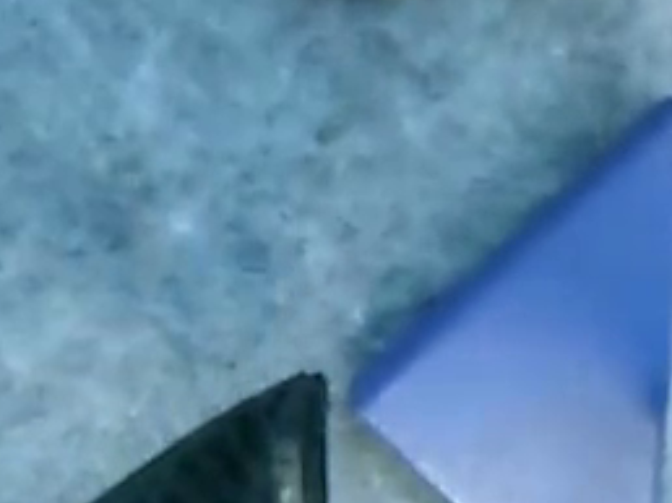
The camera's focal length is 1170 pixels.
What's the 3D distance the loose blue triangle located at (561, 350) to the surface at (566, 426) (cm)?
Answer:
0.9 cm
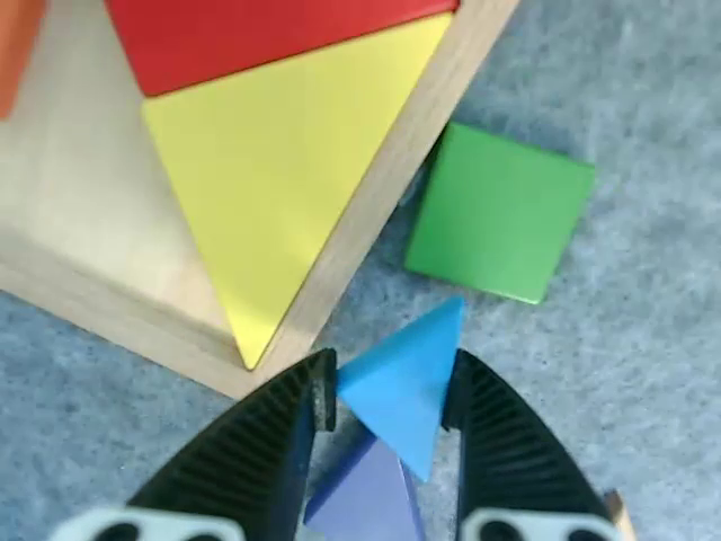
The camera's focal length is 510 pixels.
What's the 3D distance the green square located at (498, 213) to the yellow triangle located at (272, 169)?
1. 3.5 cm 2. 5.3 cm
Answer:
2
